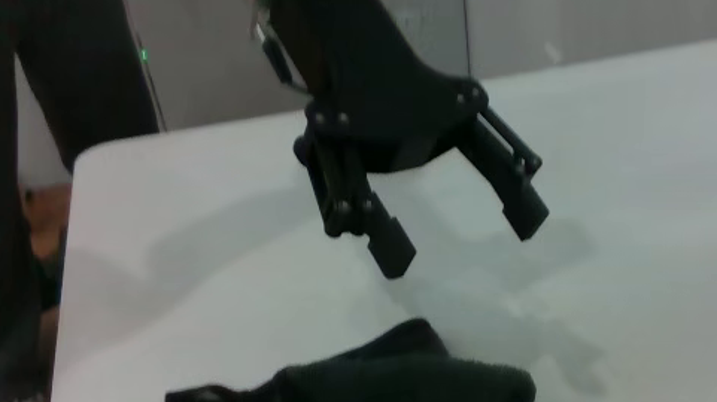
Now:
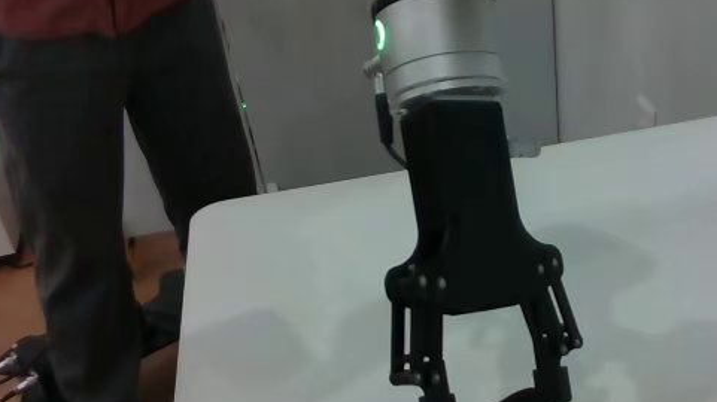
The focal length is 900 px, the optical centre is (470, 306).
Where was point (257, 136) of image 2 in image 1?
[158, 81]
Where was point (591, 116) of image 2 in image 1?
[501, 62]
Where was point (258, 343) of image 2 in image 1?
[146, 282]
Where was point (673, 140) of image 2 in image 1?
[565, 80]
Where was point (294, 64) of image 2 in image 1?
[195, 6]
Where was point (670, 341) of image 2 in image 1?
[553, 273]
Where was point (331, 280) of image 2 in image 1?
[222, 219]
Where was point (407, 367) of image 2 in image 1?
moved
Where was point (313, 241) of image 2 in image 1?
[204, 181]
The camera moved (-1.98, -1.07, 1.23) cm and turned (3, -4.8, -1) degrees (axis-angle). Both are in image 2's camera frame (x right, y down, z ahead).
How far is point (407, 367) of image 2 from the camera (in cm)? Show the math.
In image 1: it moved, so can't triangulate
Depth by eye: about 39.8 cm
